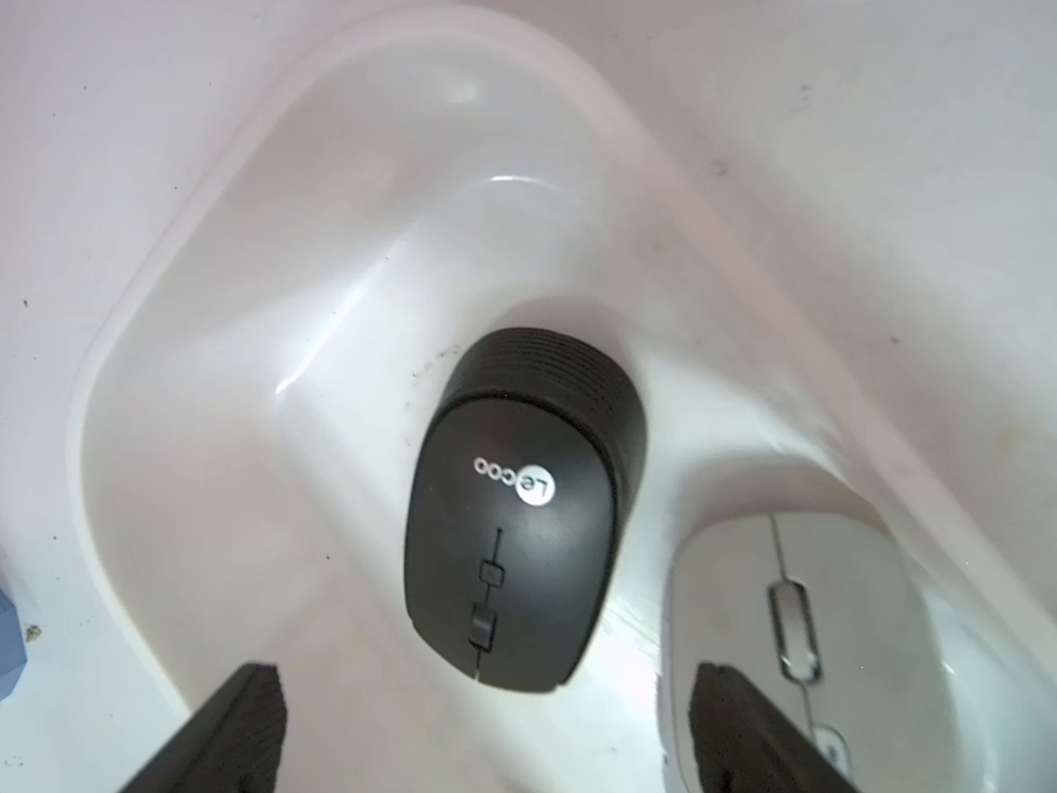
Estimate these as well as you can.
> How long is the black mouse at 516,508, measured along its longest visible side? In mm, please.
93 millimetres
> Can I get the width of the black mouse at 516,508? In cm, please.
5.8 centimetres
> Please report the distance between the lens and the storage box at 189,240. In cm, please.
13.4 centimetres
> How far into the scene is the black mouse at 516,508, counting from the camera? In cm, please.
14.8 centimetres
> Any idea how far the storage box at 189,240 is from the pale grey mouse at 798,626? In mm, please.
161 millimetres
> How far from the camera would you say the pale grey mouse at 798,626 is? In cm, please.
12.9 centimetres
